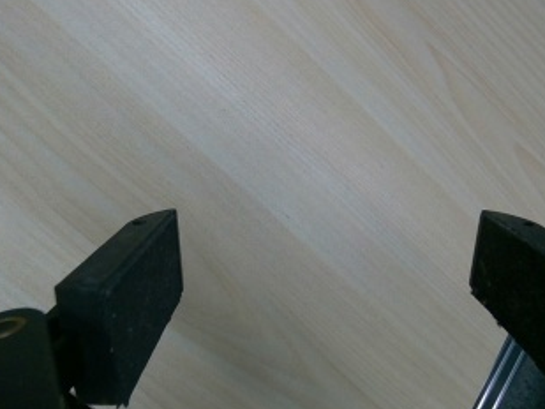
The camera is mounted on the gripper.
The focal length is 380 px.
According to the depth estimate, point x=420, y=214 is 21.0 cm from the camera.
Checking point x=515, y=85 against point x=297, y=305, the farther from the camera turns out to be point x=515, y=85.
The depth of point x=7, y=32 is 16.8 cm.
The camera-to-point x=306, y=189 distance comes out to 19.4 cm.
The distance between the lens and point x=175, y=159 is 17.9 cm.
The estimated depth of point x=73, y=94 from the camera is 17.1 cm.
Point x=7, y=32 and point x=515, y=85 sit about 28.3 cm from each other.
